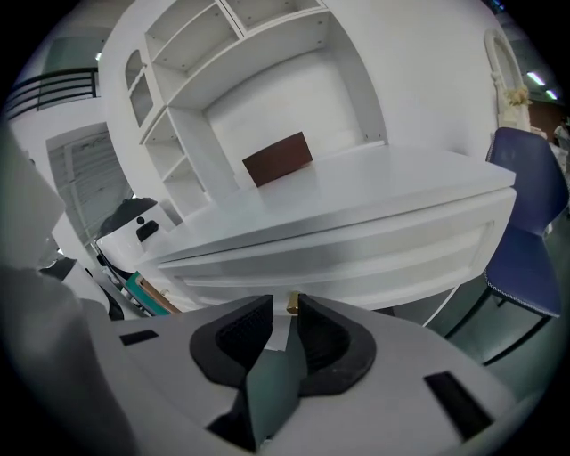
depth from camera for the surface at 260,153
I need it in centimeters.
It's 35.3cm away.

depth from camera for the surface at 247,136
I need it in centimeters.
It's 57.5cm away.

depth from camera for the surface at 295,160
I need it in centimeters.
It's 38.1cm away.

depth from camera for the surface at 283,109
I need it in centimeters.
It's 48.4cm away.

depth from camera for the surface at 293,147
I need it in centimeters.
It's 35.9cm away.

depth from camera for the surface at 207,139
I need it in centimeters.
It's 53.2cm away.

